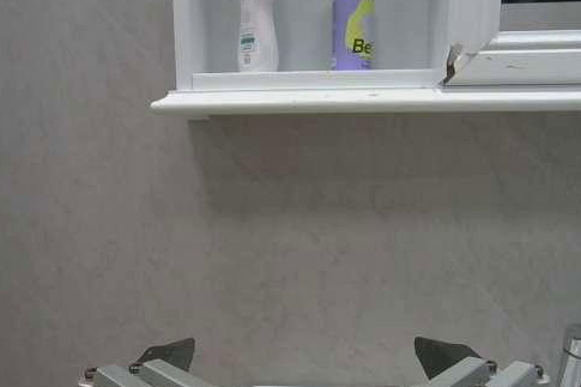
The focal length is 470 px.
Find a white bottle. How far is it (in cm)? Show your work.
Pixel: (259, 52)
Edge pixels: (241, 8), (272, 8)
Size in the image = 272 - 241 = 31 px
True size: about 3.4 cm
Depth = focal length * true size / size in the image = 470 * 3.4 / 31 = 51.5 cm
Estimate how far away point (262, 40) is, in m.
0.514
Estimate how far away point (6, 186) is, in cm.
65.5
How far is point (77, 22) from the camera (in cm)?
60.3
